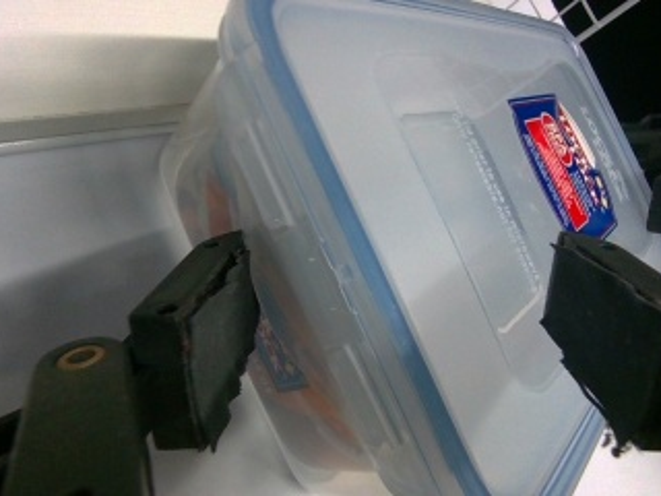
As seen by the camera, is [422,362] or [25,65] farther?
[25,65]

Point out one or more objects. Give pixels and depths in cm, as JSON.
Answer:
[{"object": "container", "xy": [420, 207], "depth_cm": 9.2}]

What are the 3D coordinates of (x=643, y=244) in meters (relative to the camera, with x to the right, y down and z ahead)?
(0.124, -0.001, 0.168)

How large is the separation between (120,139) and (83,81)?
18 mm

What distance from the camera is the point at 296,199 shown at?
7.9 cm

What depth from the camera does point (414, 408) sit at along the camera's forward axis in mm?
76

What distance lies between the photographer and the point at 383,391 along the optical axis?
78mm

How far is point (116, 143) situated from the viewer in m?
0.13

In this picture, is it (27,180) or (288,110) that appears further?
(27,180)

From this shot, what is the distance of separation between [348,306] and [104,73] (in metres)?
0.10

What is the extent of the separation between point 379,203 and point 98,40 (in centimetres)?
9.5

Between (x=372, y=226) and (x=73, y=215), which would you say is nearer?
(x=372, y=226)

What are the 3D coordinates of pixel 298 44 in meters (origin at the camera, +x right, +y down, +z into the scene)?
(-0.006, -0.038, 0.084)

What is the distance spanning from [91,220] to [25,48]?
4.3 cm

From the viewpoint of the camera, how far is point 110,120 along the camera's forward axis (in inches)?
4.88

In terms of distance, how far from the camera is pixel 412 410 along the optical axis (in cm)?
7.6

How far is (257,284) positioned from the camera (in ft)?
0.30

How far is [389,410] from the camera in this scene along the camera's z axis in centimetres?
7.8
